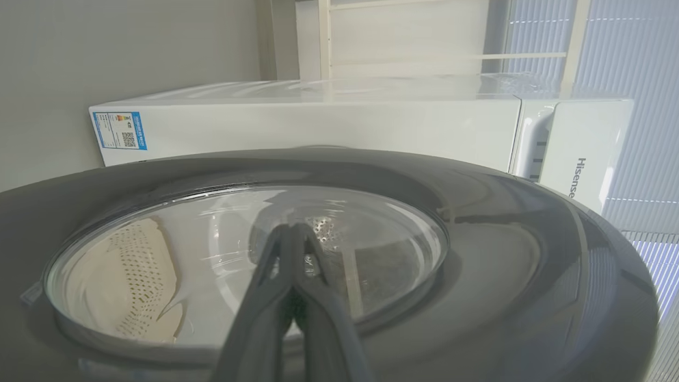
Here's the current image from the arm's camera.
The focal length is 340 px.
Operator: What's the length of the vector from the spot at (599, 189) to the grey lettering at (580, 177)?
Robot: 1 in
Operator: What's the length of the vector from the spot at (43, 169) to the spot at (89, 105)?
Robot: 5 in
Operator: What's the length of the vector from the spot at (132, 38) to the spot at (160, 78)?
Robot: 4 in
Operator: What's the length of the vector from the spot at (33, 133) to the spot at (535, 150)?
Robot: 27 in
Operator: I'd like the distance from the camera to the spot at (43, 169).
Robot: 18 in
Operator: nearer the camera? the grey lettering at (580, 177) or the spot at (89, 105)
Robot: the grey lettering at (580, 177)
